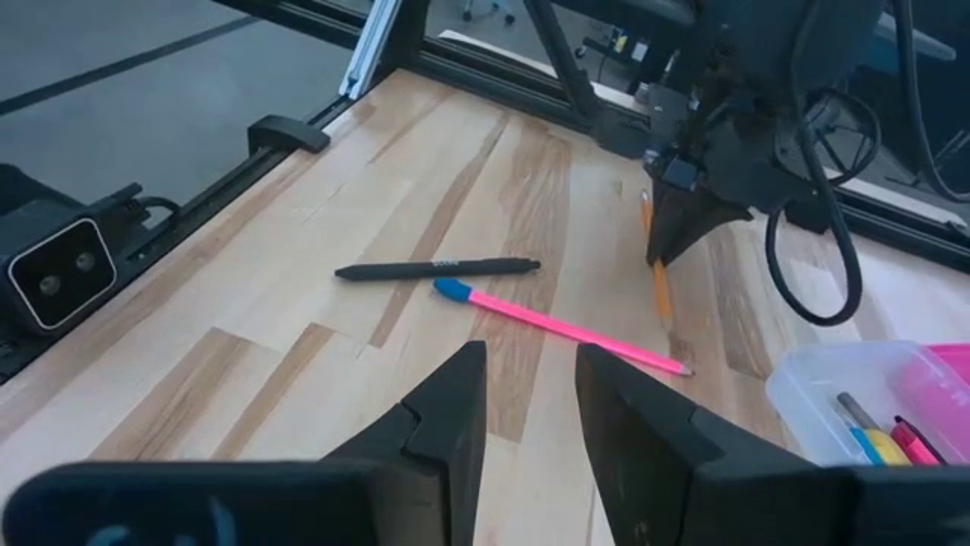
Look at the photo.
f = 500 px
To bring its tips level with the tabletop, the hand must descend 0.148 m.
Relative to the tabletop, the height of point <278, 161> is 0.000 m.
